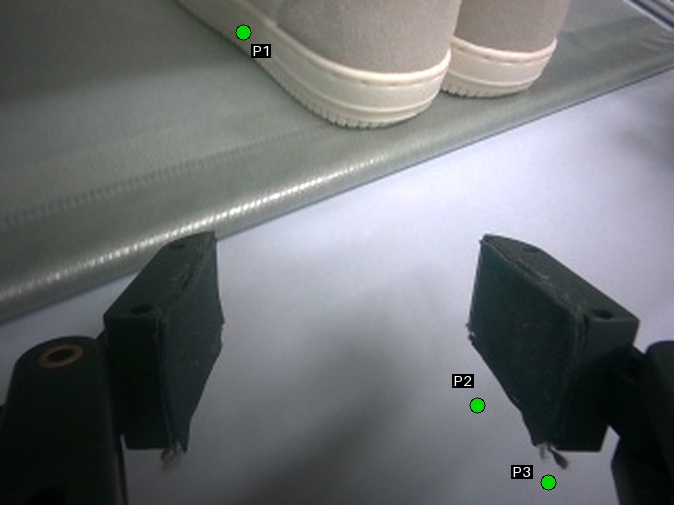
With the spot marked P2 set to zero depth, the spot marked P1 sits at 5.0cm.
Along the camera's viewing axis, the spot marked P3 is 11.6cm out.
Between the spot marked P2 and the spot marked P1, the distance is 15.4cm.
